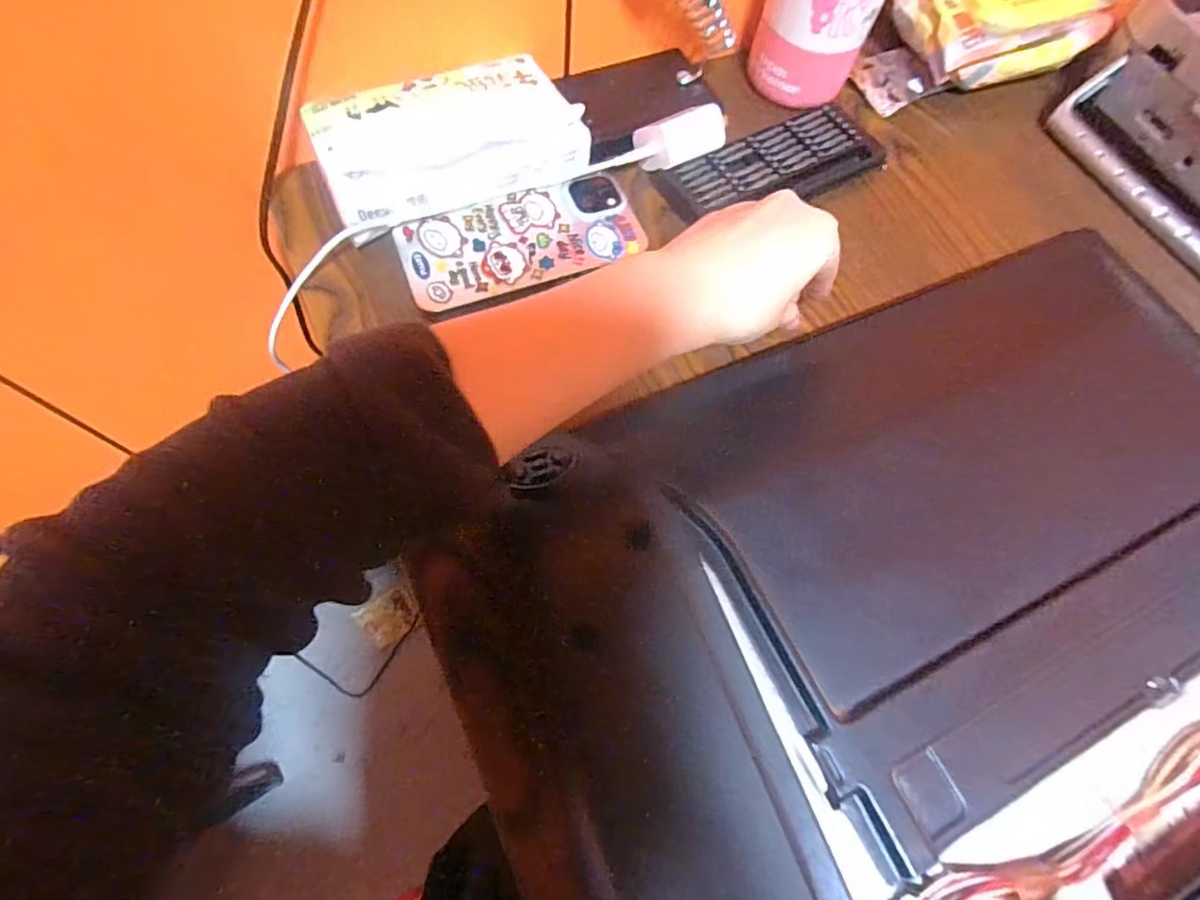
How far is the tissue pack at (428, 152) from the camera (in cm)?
33.6
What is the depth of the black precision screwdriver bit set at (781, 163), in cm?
38.2
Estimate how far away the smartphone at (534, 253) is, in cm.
33.9
